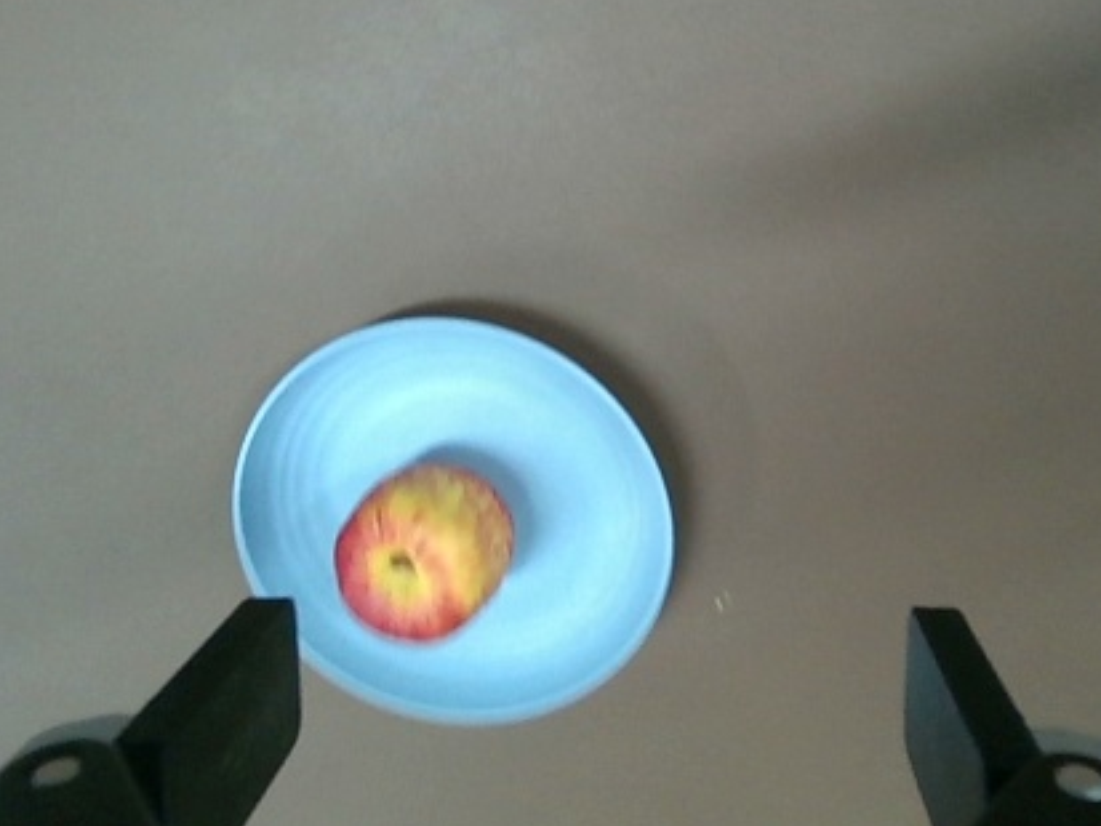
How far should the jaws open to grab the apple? 3.0in
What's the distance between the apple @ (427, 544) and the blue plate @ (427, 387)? 3.0in
